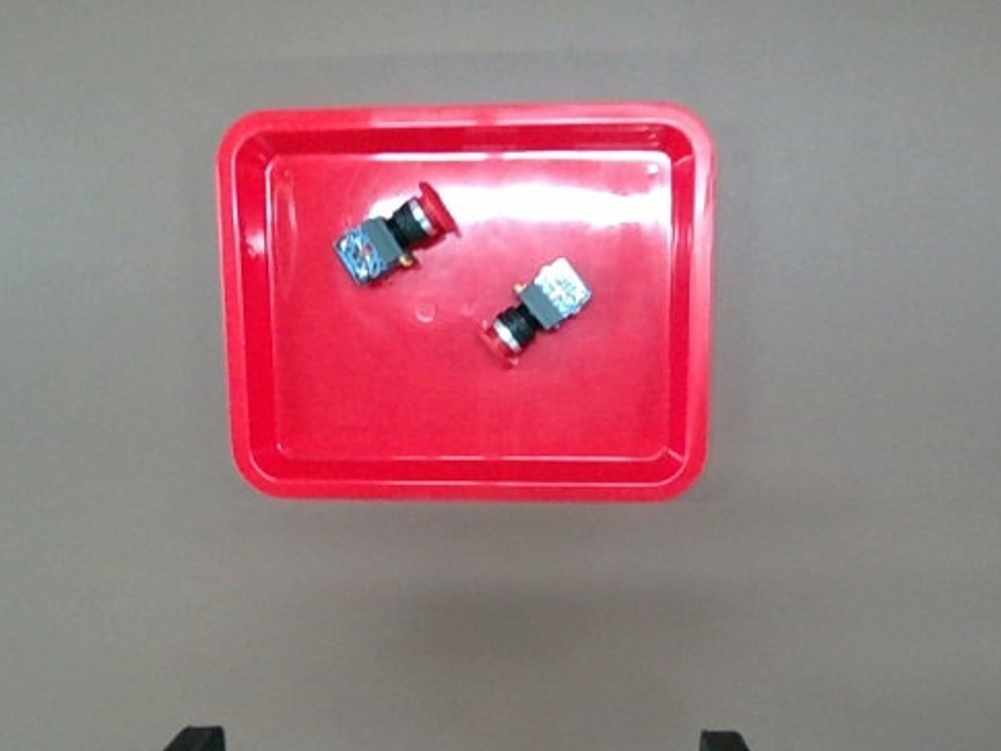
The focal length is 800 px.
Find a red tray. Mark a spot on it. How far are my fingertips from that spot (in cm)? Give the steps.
Where the fingertips would meet: at (465, 746), depth ≈ 16.4 cm
Red tray: at (370, 393), depth ≈ 58.0 cm
Forward = object depth − fingertip depth = 58.0 − 16.4 = 41.6 cm
Right of the fingertips ≈ -9.5 cm
Down from the fingertips ≈ -9.9 cm
Straight-line distance = √(forward² + right² + down²) = √(41.6² + (-9.5)² + (-9.9)²) = 43.8 cm
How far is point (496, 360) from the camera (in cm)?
57.1
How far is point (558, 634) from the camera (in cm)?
60.1
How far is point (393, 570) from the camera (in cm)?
60.0
